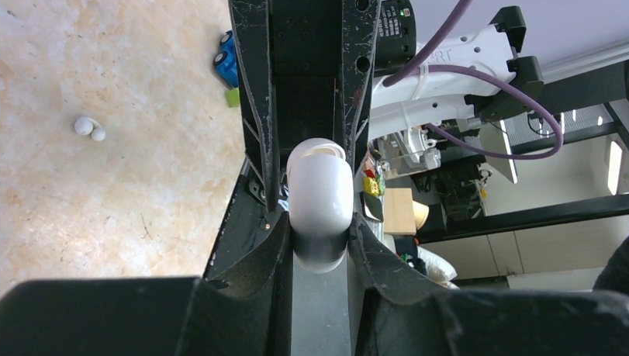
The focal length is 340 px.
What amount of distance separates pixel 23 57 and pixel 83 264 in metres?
0.195

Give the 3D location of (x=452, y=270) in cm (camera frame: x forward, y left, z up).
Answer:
(344.0, -143.8, -96.1)

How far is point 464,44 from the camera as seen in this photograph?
0.352 m

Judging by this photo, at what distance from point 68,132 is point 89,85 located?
0.060 m

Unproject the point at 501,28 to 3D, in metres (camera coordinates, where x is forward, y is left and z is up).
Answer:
(0.357, -0.204, 0.163)

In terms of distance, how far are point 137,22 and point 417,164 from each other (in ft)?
2.948

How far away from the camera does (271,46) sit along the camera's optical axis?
0.644ft

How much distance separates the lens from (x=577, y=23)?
2.107 feet

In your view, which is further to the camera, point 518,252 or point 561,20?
point 518,252

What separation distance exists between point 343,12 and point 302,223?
0.128m

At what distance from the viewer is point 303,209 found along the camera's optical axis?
0.379ft

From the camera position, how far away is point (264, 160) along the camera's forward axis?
0.173 meters

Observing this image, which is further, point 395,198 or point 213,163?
point 395,198

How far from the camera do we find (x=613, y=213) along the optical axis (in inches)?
139.09

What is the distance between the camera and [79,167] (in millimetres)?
327

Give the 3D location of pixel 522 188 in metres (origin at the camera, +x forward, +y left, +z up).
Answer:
(4.335, -2.751, -0.144)

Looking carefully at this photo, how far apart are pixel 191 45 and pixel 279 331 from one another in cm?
51.0

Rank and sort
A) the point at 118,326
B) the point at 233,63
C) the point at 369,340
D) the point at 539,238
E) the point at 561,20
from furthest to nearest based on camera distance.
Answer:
1. the point at 539,238
2. the point at 561,20
3. the point at 233,63
4. the point at 369,340
5. the point at 118,326

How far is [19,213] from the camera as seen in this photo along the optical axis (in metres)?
0.279

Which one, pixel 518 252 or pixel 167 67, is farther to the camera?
pixel 518 252

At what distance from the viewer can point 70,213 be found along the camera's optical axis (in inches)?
12.24

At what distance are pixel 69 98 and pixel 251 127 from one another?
0.237 m

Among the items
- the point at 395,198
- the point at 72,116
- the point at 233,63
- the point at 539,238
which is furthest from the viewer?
the point at 539,238
